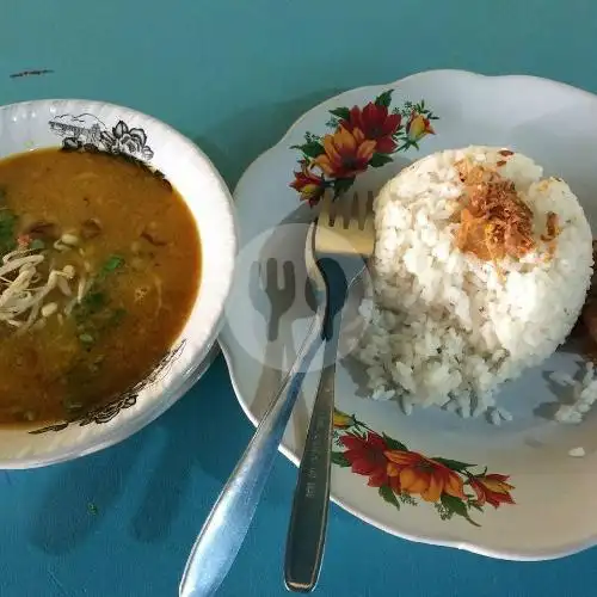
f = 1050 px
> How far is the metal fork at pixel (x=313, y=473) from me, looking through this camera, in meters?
0.411 meters
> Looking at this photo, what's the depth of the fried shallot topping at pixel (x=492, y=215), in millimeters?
463 millimeters
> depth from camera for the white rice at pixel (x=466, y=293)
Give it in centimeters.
48.6 centimeters
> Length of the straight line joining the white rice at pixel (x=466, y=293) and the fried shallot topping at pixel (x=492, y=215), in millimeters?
42 millimeters
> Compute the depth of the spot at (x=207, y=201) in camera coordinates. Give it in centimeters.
44.2 centimeters
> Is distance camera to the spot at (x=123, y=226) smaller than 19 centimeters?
no
